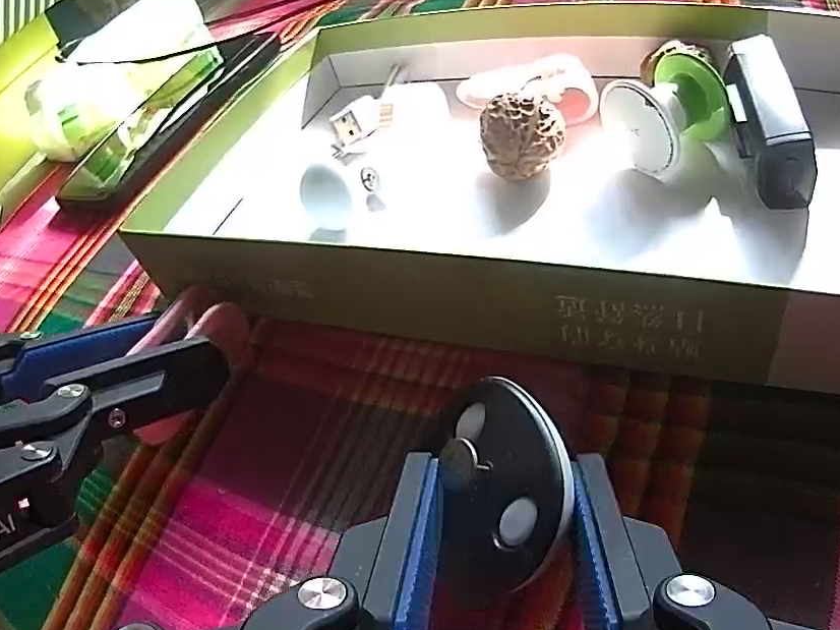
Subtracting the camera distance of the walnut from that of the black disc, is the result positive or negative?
negative
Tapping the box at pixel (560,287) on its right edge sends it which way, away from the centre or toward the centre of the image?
toward the centre
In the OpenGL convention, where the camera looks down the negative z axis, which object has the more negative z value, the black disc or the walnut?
the walnut
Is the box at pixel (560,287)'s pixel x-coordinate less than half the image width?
no
